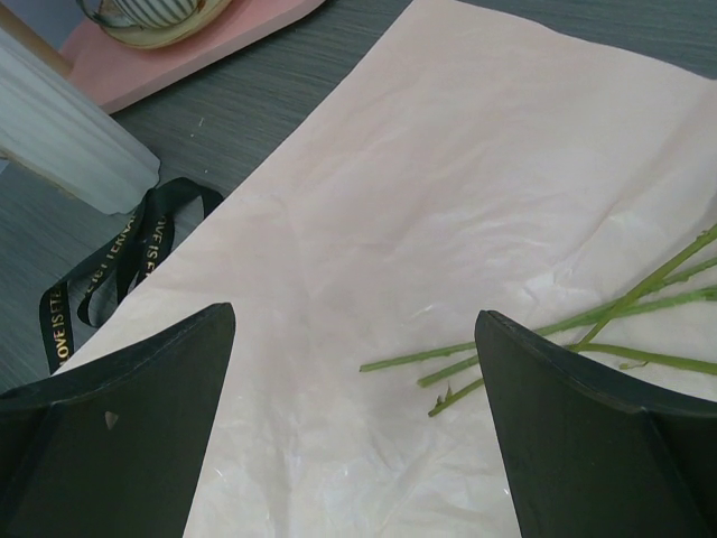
Ignoring sideways offset, the black ribbon at (140, 247) is ahead of the fingertips along the tool axis by 19.8 centimeters.
To be in line with the black ribbon at (140, 247), the fingertips should slide 20.6 centimeters to the left.
